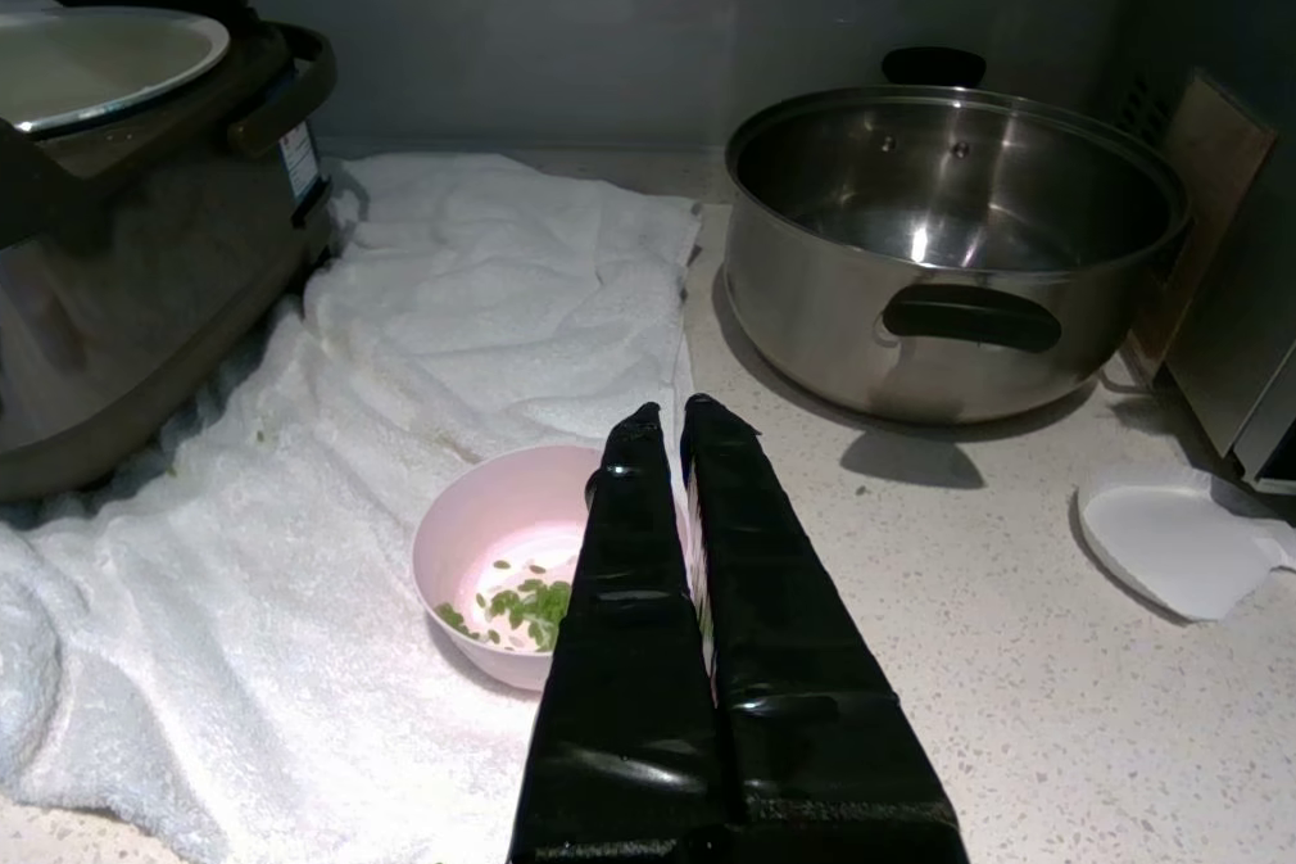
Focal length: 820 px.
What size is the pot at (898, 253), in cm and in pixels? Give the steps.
True size ≈ 22.3 cm
Endpoints: (728, 250), (1168, 260)
Apparent size = √((1168 − 728)² + (260 − 250)²) = 440 px
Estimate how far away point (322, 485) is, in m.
0.425
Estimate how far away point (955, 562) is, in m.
0.403
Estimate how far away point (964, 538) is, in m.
0.414
